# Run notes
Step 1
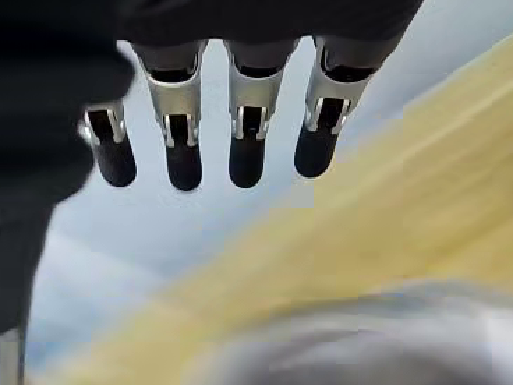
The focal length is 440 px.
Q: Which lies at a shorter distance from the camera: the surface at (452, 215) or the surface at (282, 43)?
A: the surface at (282, 43)
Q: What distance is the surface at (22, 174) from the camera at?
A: 53 mm
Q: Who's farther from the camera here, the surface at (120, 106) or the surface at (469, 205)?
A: the surface at (469, 205)
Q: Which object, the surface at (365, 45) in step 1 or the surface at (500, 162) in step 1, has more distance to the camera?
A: the surface at (500, 162) in step 1
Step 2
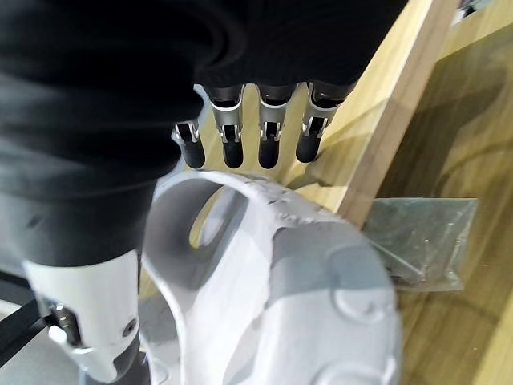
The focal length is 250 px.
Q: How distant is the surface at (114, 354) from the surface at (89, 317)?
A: 21 mm
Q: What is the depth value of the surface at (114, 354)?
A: 86 mm
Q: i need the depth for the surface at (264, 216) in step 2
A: 92 mm
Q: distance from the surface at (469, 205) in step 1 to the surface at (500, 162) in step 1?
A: 28 mm
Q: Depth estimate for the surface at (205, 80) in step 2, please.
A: 75 mm
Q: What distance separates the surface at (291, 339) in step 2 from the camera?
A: 68 mm
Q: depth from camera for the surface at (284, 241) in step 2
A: 83 mm
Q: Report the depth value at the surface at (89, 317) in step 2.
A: 74 mm
